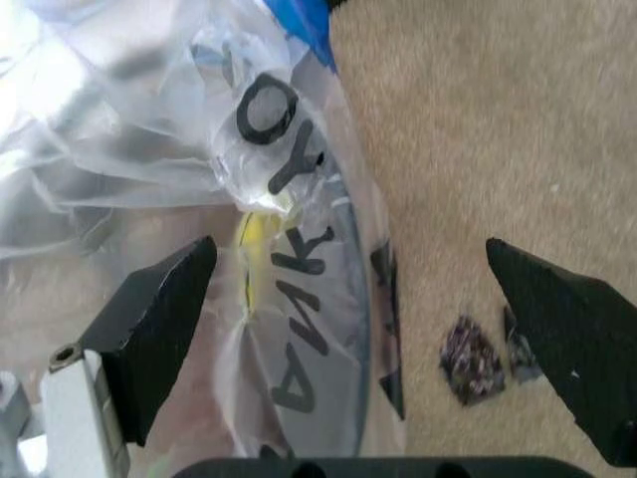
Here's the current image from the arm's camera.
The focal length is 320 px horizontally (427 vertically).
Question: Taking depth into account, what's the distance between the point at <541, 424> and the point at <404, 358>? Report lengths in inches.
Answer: 5.6 in or so.

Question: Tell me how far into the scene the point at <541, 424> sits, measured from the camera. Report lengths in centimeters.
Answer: Somewhere near 32.8 cm.

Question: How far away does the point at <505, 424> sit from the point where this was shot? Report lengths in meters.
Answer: I'd say 0.337 m.

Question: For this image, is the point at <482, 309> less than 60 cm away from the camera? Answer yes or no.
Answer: yes

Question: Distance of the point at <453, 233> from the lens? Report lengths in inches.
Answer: 14.8 in, roughly.

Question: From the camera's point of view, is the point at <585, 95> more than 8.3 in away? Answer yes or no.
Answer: yes

